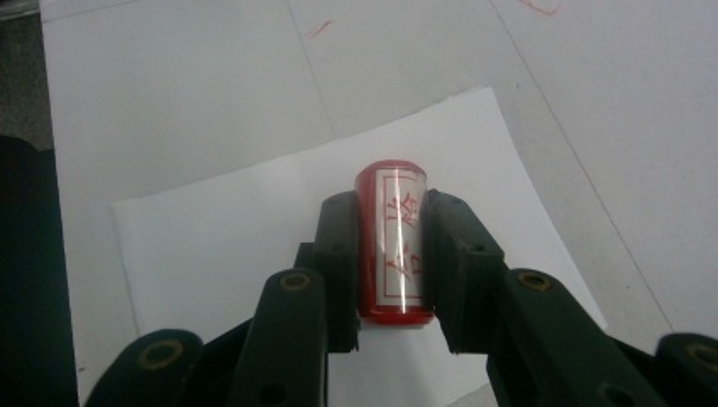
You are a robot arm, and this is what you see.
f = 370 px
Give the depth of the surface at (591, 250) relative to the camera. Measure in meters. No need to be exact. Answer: 0.14 meters
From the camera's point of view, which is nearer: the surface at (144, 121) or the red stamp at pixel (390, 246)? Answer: the red stamp at pixel (390, 246)
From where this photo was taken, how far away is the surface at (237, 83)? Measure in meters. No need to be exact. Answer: 0.16 meters
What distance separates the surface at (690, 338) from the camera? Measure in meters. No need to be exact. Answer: 0.06 meters
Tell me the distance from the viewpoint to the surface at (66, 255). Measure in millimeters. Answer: 132 millimeters
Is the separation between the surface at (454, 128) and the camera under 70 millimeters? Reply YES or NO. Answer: NO
